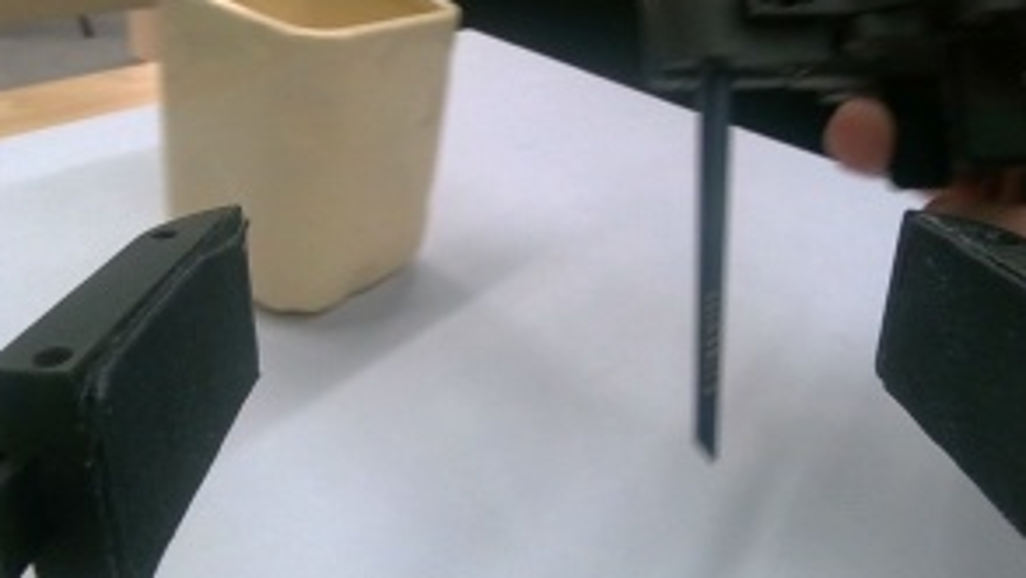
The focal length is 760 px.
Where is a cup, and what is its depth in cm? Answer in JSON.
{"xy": [306, 43], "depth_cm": 22.3}
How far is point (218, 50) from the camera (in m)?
0.238
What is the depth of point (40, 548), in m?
0.068
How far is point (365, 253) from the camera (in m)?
0.281
